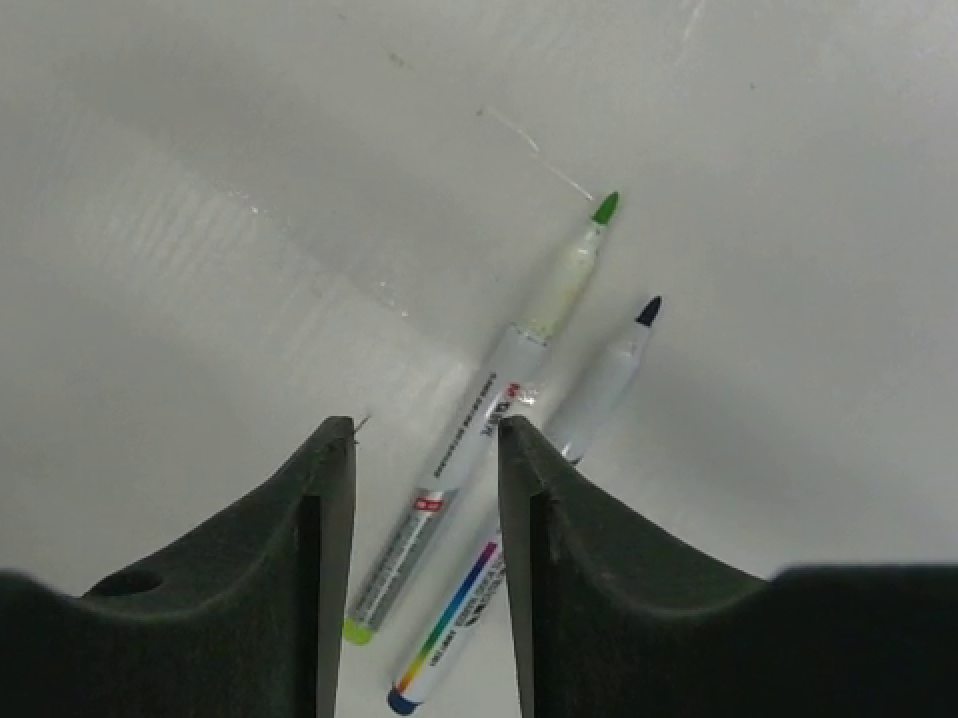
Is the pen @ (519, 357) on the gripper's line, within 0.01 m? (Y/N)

N

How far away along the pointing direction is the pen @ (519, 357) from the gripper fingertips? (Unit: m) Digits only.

0.032

